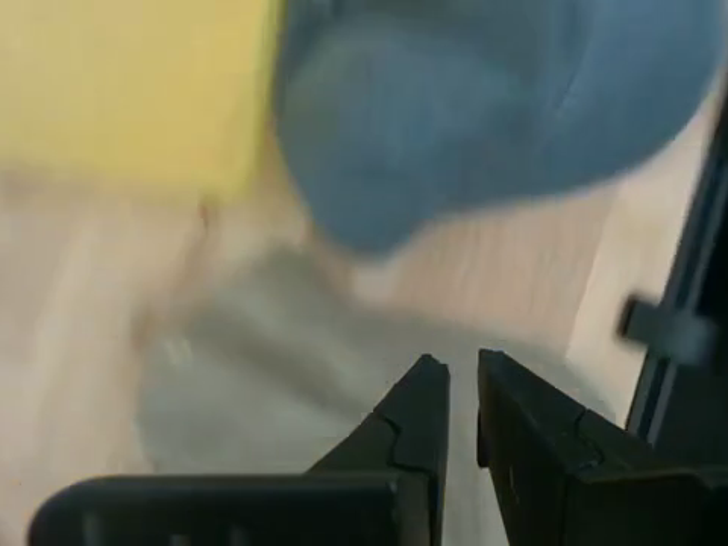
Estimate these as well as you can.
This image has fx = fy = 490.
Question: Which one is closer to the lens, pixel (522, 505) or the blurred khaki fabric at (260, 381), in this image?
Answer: pixel (522, 505)

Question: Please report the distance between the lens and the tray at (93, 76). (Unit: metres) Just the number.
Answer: 0.226

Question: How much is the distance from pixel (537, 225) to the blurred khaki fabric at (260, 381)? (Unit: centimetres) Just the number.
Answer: 15.8

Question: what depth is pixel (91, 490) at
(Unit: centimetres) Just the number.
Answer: 3.8

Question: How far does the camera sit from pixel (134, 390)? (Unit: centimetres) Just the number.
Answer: 22.9

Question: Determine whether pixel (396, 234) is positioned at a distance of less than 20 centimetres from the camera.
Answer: Nope

